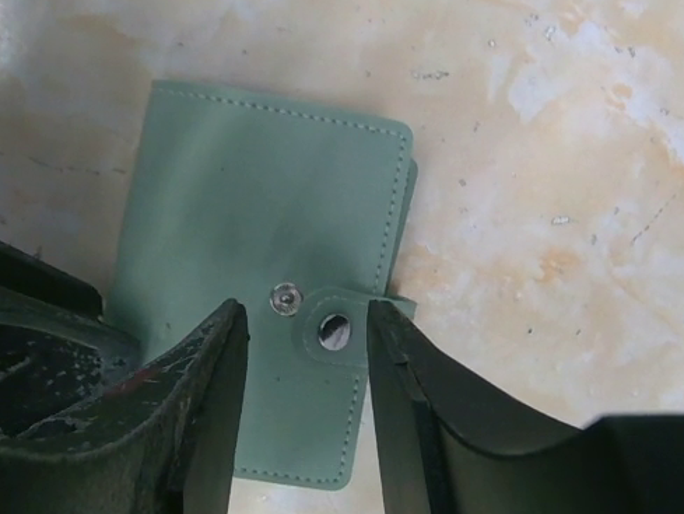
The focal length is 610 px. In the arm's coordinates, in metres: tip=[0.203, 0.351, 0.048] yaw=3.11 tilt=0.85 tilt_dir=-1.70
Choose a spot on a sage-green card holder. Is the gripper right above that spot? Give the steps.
Sage-green card holder: pixel (273, 181)
Spot straight below the gripper: (303, 301)
Gap right in the picture: about -0.008 m
Gap up in the picture: about 0.032 m
Picture right, in the arm's axes = (cos(yaw), sin(yaw)) = (cos(3.11), sin(3.11)) = (-1.000, 0.032)
Picture up, in the arm's axes = (-sin(yaw), cos(yaw)) = (-0.032, -1.000)
Move = gap right * picture right + gap up * picture up = -0.008 * (-1.000, 0.032) + 0.032 * (-0.032, -1.000) = (0.007, -0.032) m
Target = tip + move = (0.203, 0.351) + (0.007, -0.032) = (0.210, 0.319) m
Length of the move = sqrt(0.007^2 + (-0.032)^2) = 0.033 m
Lined up (within 0.02 m)? 0.033 >= 0.02, so no
